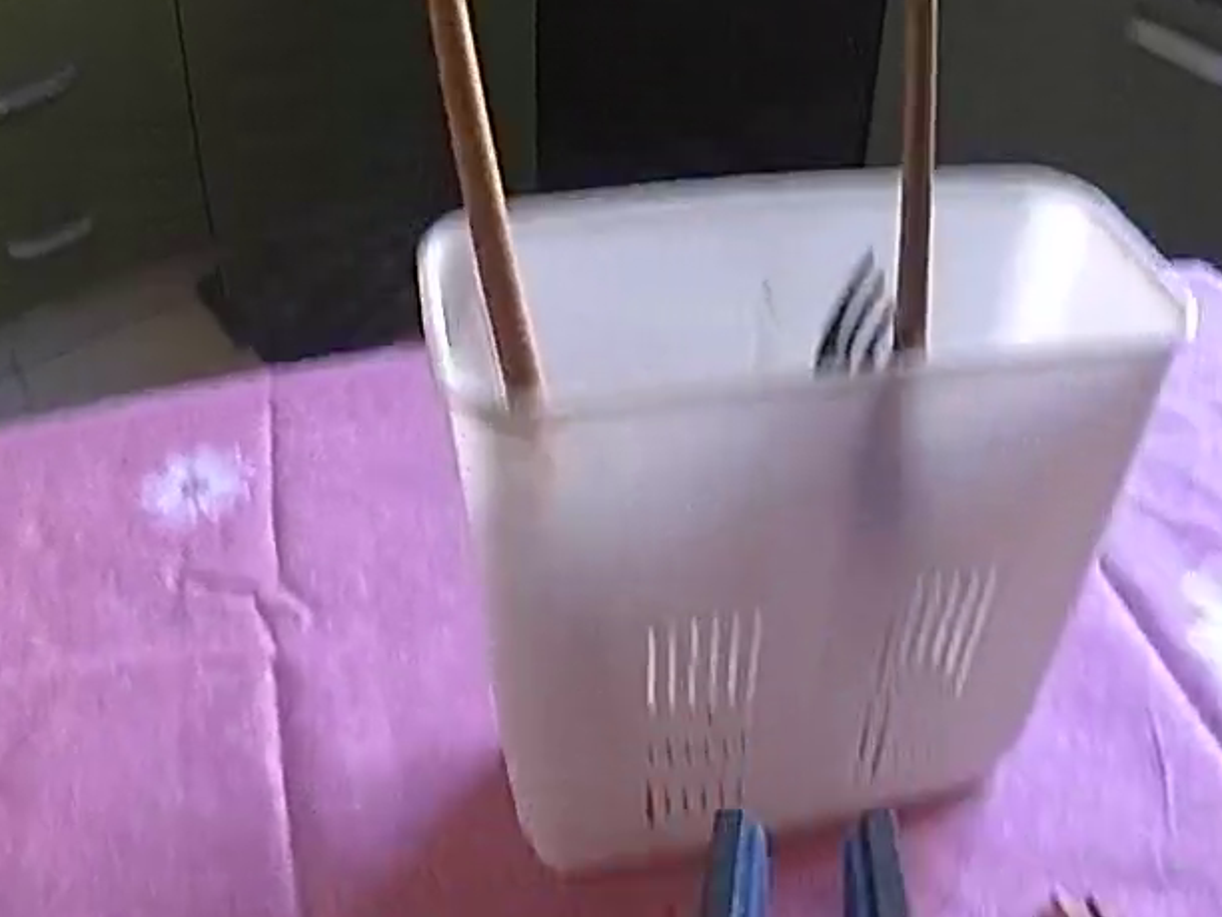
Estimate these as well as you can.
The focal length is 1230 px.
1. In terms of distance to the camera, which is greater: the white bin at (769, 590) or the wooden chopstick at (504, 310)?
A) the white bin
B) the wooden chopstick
A
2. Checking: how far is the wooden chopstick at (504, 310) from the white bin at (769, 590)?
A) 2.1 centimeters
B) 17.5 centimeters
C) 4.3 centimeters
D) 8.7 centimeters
D
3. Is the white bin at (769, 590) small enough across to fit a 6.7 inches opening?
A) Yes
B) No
A
